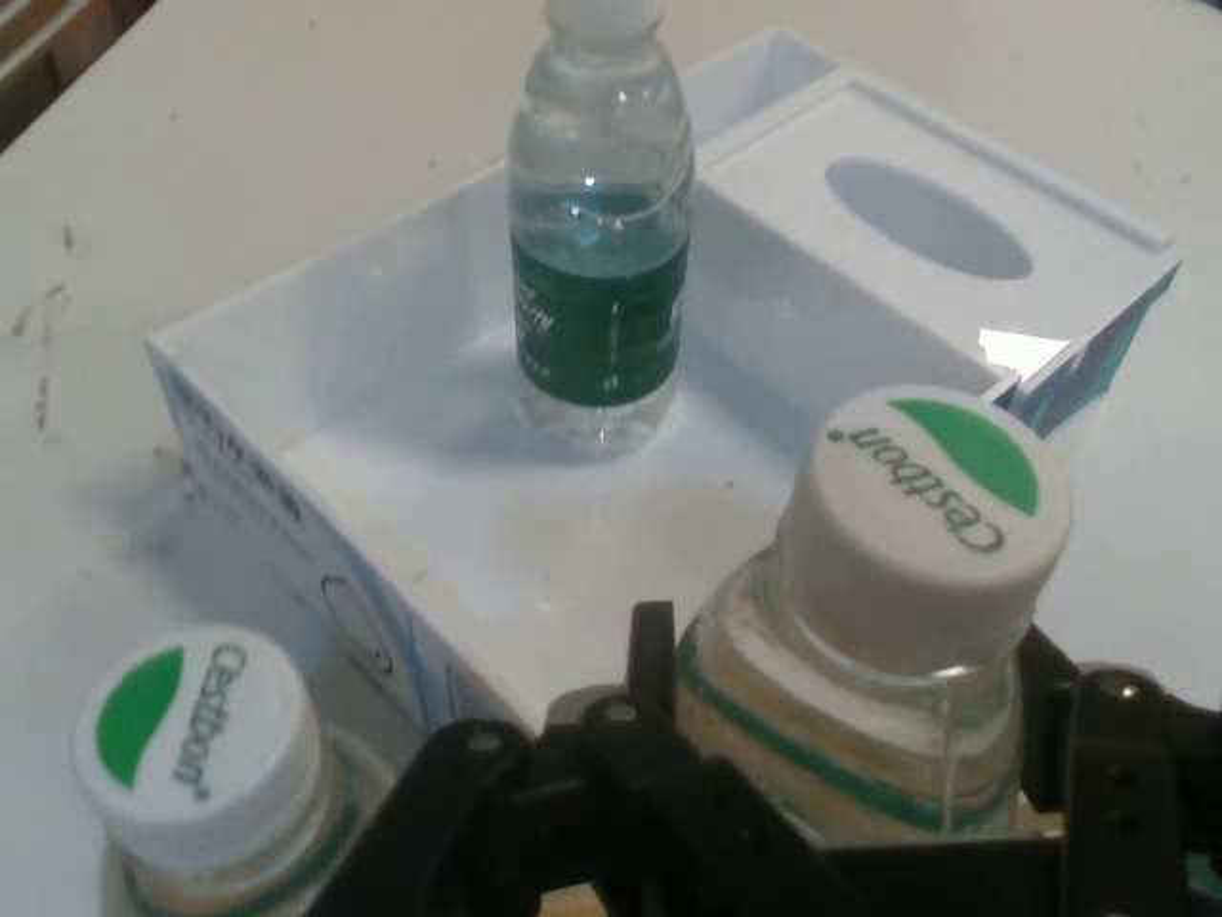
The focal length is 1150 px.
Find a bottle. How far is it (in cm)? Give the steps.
Location: (600, 144)
Edges: (510, 226), (688, 226)
Size in the image = 688 - 510 = 178 px
Actual size ≈ 5.7 cm
Distance = focal length · actual size / size in the image = 1150 · 5.7 / 178 = 36.8 cm
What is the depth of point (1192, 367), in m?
0.491
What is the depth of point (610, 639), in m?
0.389
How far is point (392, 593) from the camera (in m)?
0.312
